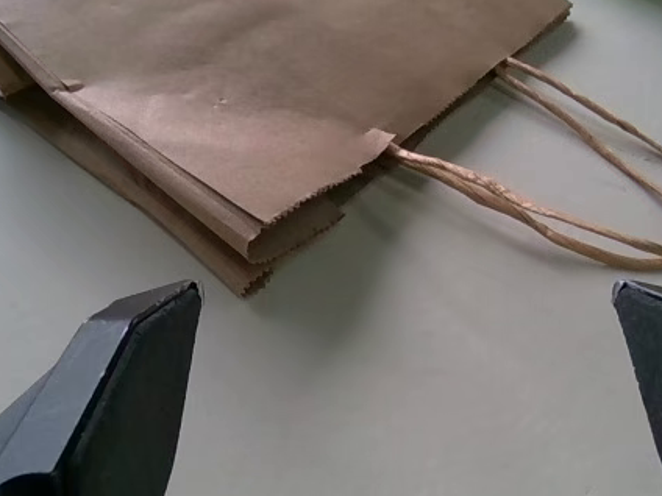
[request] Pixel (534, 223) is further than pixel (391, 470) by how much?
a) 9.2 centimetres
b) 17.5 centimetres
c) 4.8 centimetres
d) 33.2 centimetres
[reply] c
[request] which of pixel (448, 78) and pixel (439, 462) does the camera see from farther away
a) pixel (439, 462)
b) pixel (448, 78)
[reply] b
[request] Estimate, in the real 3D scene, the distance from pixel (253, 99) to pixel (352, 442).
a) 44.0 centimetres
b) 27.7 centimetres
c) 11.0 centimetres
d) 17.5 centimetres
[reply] c
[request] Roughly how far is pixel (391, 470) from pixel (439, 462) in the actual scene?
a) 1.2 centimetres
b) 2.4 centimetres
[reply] a
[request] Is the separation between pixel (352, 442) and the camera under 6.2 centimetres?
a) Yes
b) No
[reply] b
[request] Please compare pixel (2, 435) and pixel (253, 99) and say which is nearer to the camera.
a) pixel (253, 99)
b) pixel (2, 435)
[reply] b
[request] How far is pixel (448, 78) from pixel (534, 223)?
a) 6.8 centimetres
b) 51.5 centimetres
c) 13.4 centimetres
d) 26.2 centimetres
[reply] a
